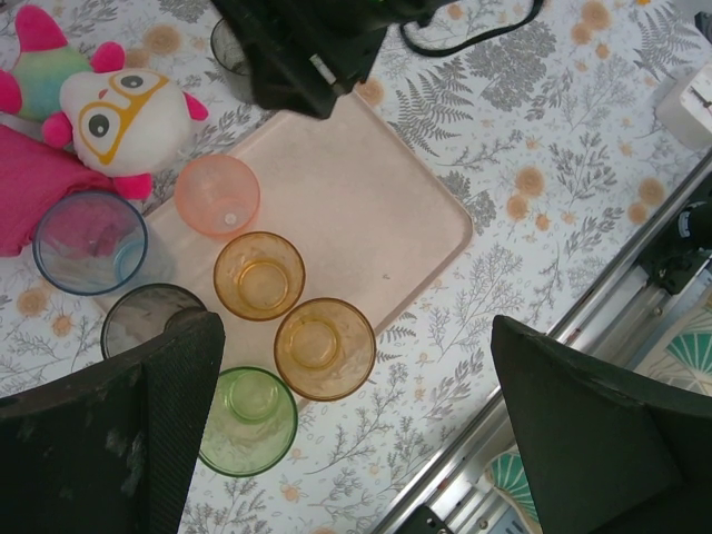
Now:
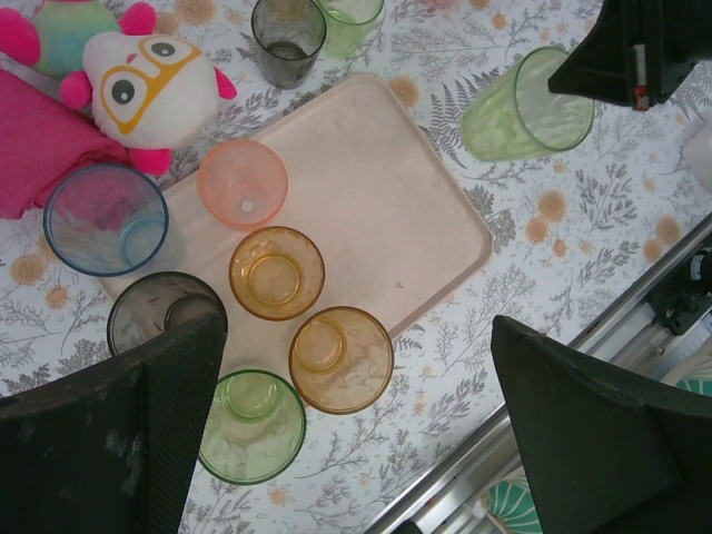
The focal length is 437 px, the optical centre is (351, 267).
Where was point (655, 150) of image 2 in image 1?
[628, 115]
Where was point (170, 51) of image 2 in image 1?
[139, 83]
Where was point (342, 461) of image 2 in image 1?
[349, 453]
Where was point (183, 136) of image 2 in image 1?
[159, 160]
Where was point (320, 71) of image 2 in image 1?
hidden
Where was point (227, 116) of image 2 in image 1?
[202, 136]
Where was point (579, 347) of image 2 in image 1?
[574, 318]
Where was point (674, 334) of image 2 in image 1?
[671, 293]
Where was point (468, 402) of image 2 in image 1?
[469, 382]
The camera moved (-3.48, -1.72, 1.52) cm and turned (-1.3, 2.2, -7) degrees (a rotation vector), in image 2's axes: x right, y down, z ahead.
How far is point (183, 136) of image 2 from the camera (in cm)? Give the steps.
Match in image 1: (159, 160)
Lens distortion: small
Without the rotation = (159, 160) rotated by (1.3, -2.2, 7) degrees = (153, 123)
Disparity in x = 153 - 183 = -30 px
Pixels from centre = 153 - 351 = -198 px
Depth = (focal length * move right - pixels from centre * move ahead) / disparity = (437 * (-3.48) - (-198) * 1.52) / (-30) = (-1520.76 - (-300.96)) / (-30) = -1219.8 / (-30) = 40.7 cm
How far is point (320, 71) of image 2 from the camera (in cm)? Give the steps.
Match in image 1: hidden, so can't triangulate
Depth: about 50.7 cm
